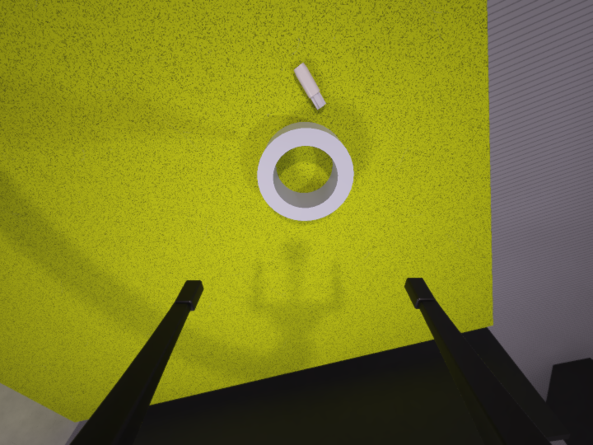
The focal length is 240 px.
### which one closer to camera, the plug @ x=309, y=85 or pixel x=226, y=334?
the plug @ x=309, y=85

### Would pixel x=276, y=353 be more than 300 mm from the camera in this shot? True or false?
true

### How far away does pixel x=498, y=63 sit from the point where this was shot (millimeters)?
approximately 847 mm

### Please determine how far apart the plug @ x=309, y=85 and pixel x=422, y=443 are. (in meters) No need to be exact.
approximately 0.61 m

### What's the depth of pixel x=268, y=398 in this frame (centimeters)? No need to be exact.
approximately 61 cm

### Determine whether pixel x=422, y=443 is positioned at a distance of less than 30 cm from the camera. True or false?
false

